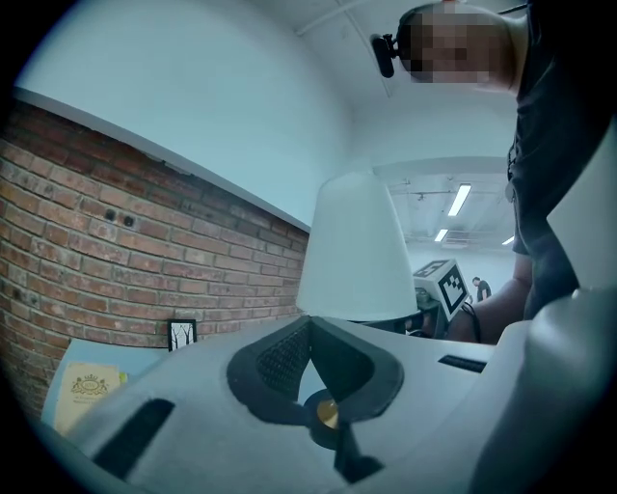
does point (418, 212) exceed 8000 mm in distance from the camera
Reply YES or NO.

NO

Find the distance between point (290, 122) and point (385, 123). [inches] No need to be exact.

Just about 46 in.

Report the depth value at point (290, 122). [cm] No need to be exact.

About 65 cm from the camera.

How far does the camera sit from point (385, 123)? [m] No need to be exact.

Around 1.14 m.

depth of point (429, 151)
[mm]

Looks like 859 mm.

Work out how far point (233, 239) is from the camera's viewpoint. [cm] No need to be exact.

Depth: 61 cm.

